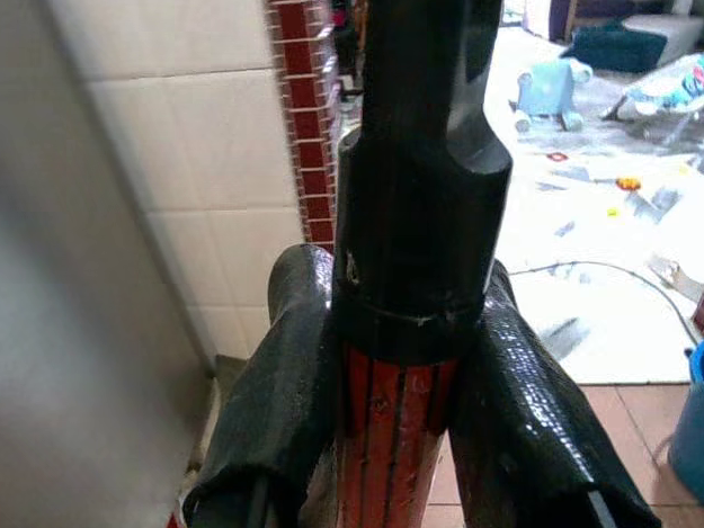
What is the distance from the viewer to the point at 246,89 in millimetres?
684

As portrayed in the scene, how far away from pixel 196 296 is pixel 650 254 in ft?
4.133

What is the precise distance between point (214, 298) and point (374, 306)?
93.1cm

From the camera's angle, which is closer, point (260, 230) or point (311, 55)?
point (311, 55)

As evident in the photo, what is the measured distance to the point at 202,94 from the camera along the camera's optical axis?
696mm

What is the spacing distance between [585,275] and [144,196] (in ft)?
3.778

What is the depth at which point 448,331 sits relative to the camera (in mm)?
64

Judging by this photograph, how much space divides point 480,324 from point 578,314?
1.257 meters

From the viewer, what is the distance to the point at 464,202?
0.180 feet

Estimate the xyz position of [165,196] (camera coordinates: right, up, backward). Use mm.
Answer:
(-328, 118, -811)

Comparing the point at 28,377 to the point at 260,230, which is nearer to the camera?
the point at 28,377

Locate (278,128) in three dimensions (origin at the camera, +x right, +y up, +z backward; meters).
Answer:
(-0.113, 0.209, -0.714)

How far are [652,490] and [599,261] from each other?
0.684m

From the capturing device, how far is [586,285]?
1.271 metres

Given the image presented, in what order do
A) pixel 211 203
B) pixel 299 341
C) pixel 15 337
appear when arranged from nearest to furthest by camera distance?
1. pixel 299 341
2. pixel 15 337
3. pixel 211 203

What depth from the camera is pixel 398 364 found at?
0.066m

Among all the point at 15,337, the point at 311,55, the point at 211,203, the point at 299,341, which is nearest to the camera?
the point at 299,341

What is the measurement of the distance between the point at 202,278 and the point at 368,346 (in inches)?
35.50

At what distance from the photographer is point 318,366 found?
63 mm

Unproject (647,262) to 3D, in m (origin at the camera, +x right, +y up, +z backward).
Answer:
(0.858, 0.003, -1.319)

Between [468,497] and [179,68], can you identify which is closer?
[468,497]

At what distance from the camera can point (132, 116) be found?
2.385 feet

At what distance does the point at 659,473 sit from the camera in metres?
0.861
